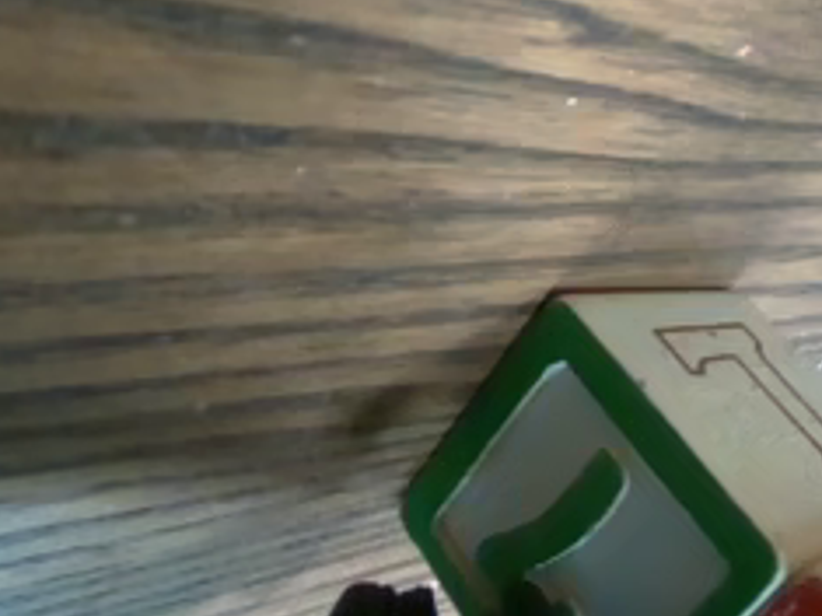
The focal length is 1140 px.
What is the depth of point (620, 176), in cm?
9.1
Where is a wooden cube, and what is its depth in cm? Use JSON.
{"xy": [655, 467], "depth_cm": 8.9}
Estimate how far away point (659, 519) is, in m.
0.088
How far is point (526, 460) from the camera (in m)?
0.097
